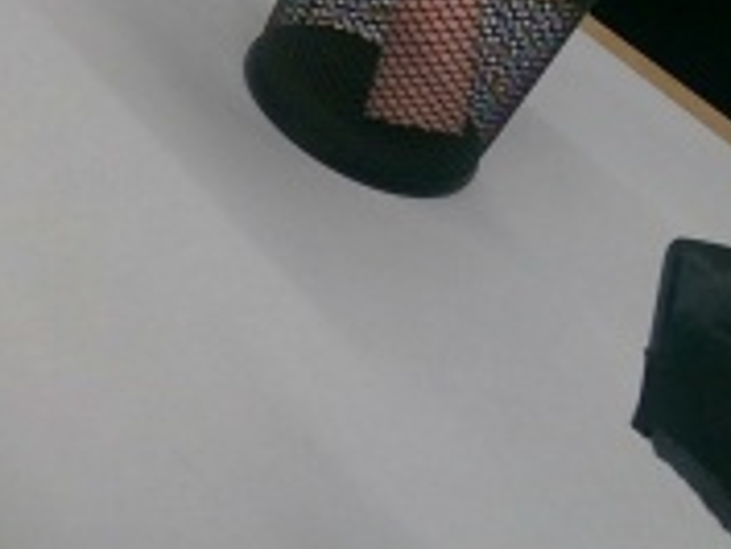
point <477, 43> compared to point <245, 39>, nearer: point <477, 43>
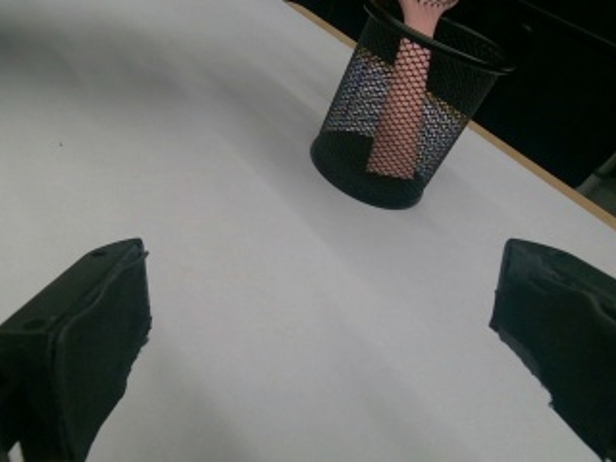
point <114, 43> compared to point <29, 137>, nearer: point <29, 137>
